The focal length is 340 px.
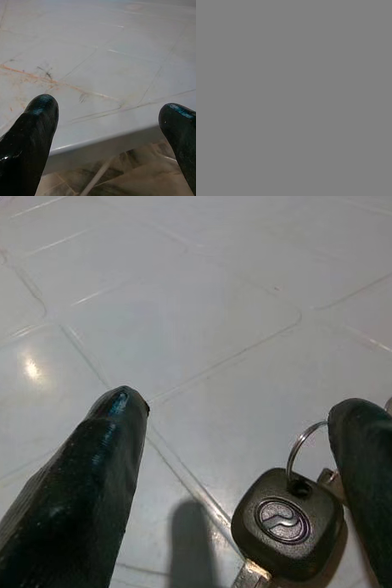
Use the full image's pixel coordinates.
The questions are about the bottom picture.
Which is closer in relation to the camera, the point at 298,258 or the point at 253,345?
the point at 253,345

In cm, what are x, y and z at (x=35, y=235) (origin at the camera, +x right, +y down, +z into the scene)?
(-15.0, -14.7, 32.4)

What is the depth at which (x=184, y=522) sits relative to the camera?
0.429 feet

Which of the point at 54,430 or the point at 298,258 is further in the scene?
the point at 298,258

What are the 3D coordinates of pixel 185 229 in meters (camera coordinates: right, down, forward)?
(-0.009, -0.133, 0.278)

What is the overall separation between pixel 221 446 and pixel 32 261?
0.246 meters

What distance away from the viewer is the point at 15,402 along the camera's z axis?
189 millimetres

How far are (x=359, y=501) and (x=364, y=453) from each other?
13mm

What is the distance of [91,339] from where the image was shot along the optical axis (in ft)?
0.692

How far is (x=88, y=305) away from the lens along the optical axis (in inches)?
9.25

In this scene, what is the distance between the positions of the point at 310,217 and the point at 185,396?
18.6cm

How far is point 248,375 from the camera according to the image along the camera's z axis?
169mm

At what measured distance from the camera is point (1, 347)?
0.733 feet

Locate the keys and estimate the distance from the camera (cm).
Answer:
(288, 516), 10.5 cm

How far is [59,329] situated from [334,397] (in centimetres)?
17.1

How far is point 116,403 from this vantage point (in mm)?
89

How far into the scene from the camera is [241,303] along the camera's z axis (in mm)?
205

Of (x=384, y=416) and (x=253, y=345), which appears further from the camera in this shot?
(x=253, y=345)
